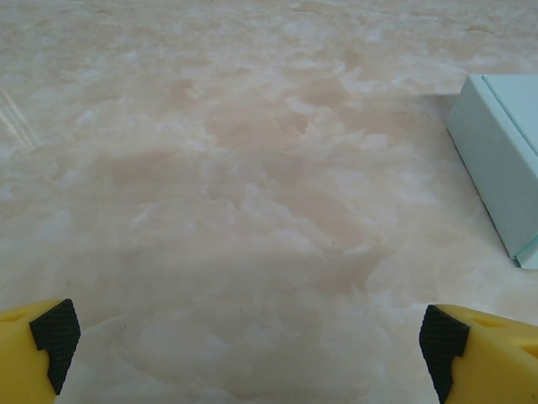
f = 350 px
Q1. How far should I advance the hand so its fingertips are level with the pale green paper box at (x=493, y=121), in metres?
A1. approximately 0.114 metres

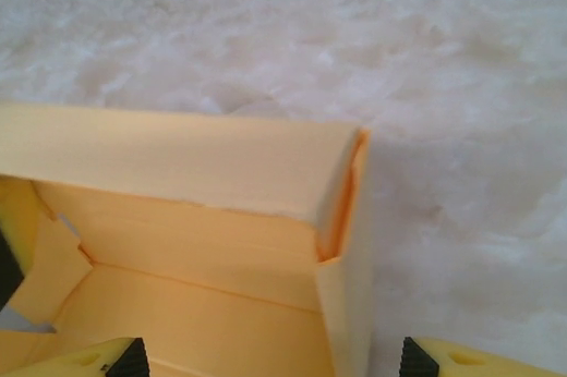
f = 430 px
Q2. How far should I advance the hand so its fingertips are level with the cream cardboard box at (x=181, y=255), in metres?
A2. approximately 0.089 metres

